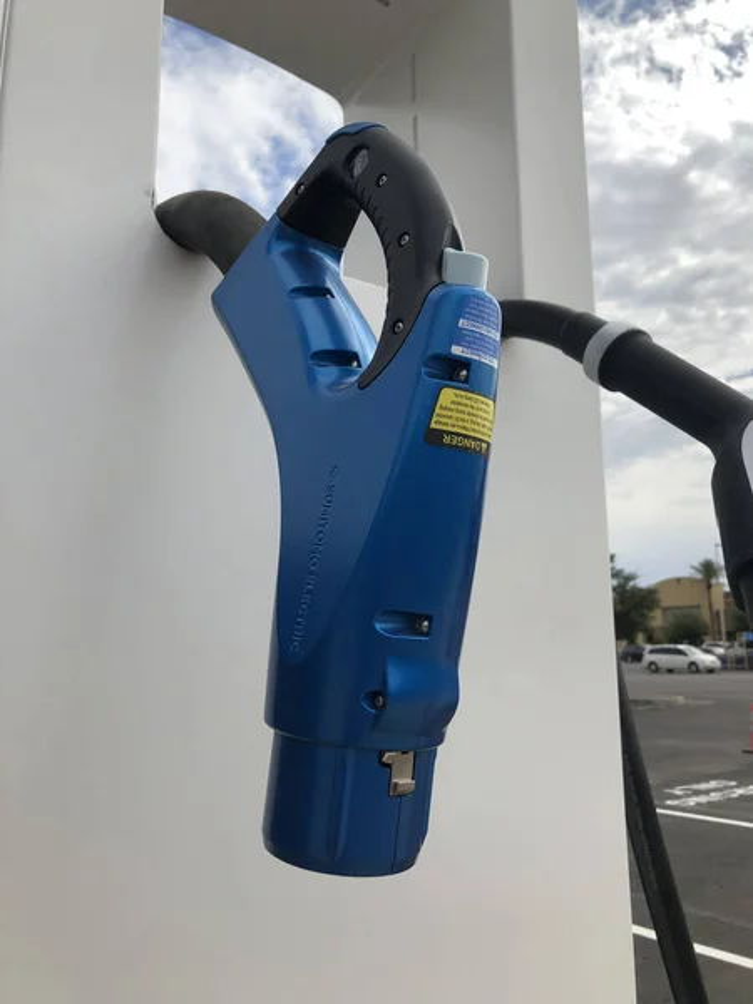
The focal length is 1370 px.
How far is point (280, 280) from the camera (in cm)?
61.5
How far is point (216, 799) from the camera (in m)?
0.639
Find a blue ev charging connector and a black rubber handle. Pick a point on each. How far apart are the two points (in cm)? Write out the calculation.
Blue ev charging connector: pixel (358, 486), depth ≈ 60.1 cm
Black rubber handle: pixel (392, 216), depth ≈ 60.4 cm
Gap across the image ≈ 11.9 cm
Depth gap = 60.4 − 60.1 = 0.3 cm
Straight-line distance = √(gap across the image² + depth gap²) = √(11.9² + 0.3²) = 11.9 cm
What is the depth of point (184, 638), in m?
0.639
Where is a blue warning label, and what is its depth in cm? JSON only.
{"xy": [479, 332], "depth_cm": 60.1}
